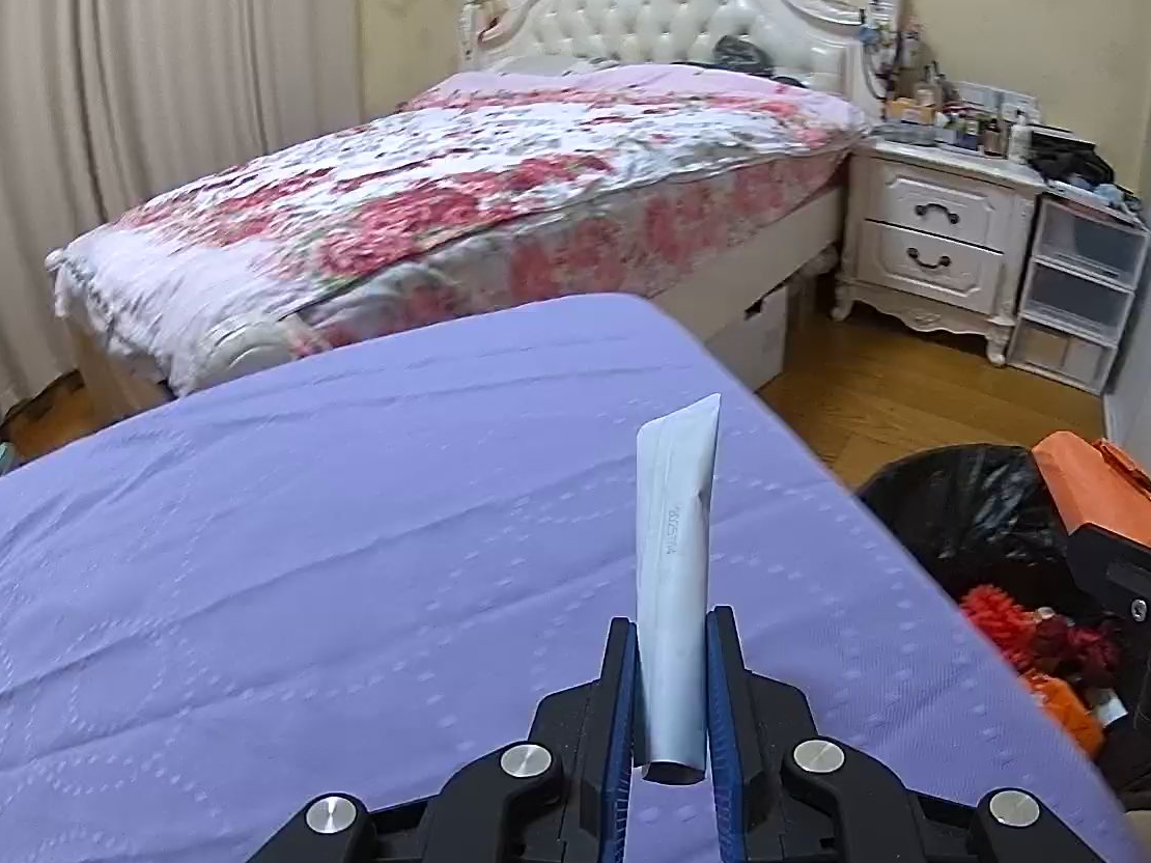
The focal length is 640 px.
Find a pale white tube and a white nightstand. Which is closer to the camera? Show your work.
Pale white tube: pixel (680, 444), depth ~ 15.1 cm
White nightstand: pixel (939, 224), depth ~ 151.1 cm
Depths: 15.1 < 151.1
Closer: pale white tube
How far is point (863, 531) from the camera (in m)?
0.239
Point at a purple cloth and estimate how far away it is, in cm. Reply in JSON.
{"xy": [335, 571], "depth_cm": 22.7}
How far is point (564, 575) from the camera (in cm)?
22.6
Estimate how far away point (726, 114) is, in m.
1.256
